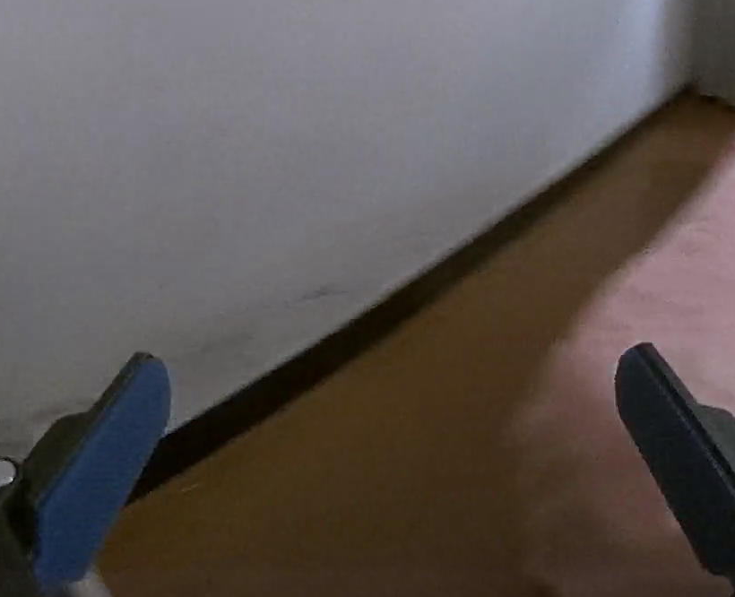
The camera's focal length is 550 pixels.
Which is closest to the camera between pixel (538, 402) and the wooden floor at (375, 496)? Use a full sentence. Checking pixel (538, 402) against the wooden floor at (375, 496), the one with less depth is pixel (538, 402).
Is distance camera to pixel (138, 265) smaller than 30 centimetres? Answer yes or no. no
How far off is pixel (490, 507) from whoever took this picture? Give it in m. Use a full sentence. The camera is separated from pixel (490, 507) by 0.810 metres.
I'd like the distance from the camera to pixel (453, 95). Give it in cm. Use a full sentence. The camera is separated from pixel (453, 95) by 100.8 centimetres.
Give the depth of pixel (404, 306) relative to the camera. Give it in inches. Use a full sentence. Relative to the camera, pixel (404, 306) sits at a depth of 46.1 inches.
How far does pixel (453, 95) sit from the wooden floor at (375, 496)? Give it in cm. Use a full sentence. The Euclidean distance from the wooden floor at (375, 496) to pixel (453, 95) measures 75.4 centimetres.
